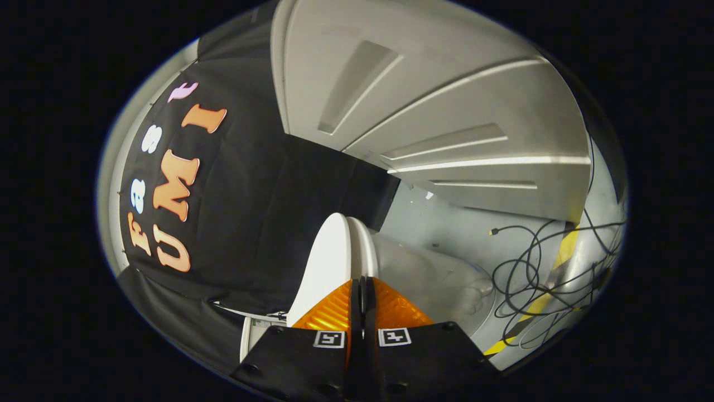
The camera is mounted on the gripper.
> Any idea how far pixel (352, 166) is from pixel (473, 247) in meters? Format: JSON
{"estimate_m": 0.850}
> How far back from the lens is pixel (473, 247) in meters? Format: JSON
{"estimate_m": 0.384}
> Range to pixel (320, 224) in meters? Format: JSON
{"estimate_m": 1.121}
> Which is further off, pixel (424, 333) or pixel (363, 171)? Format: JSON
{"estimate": "pixel (363, 171)"}
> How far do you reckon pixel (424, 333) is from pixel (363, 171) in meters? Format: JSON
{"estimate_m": 1.087}
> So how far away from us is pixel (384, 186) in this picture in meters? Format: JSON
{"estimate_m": 1.202}
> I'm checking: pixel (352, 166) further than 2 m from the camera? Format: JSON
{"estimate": false}
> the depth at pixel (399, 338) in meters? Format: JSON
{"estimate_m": 0.062}
